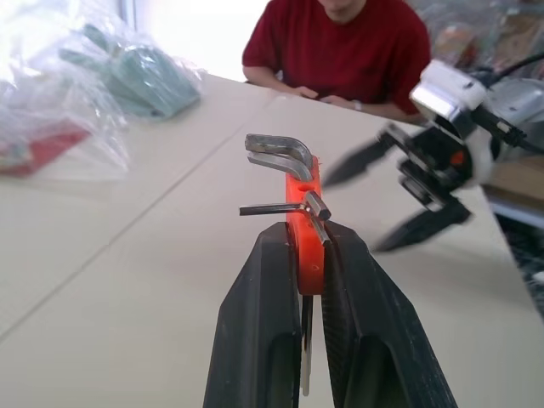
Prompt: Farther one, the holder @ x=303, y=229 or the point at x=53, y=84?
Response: The point at x=53, y=84.

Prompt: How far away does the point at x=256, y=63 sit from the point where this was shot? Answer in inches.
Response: About 40 in.

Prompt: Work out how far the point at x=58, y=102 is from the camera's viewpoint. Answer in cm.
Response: About 39 cm.

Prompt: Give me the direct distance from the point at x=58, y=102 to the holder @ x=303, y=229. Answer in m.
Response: About 0.43 m.

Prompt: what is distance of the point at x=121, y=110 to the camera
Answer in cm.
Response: About 51 cm.

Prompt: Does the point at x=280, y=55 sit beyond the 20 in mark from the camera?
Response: Yes.

